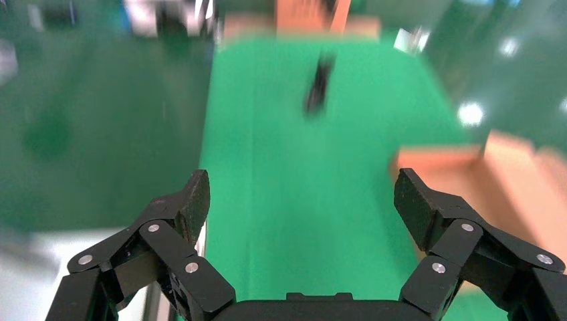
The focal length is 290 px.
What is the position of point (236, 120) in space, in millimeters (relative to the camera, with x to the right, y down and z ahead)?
(-101, -89, 603)

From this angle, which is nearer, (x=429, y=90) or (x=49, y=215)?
(x=49, y=215)

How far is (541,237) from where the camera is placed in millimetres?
470

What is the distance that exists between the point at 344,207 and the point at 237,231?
0.188m

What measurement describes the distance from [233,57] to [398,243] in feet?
1.809

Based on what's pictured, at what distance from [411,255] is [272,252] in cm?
22.5

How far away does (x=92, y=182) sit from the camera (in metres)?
0.529

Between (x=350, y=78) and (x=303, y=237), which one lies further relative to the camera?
(x=350, y=78)

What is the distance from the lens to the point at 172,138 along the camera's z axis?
60.2 cm

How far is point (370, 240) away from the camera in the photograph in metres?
0.481

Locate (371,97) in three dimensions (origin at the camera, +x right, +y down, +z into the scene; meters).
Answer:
(0.198, -0.153, 0.670)

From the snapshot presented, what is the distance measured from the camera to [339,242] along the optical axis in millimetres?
478

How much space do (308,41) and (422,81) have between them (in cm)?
30.7

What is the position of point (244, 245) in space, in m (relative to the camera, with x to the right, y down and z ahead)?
(-0.065, 0.131, 0.466)

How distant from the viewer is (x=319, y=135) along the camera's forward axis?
1.964 ft

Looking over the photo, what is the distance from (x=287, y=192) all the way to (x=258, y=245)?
0.350ft

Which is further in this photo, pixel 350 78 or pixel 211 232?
pixel 350 78

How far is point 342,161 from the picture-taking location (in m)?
0.568

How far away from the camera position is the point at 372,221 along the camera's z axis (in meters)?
0.501

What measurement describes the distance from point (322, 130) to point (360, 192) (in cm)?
15.4

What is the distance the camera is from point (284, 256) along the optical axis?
460 mm
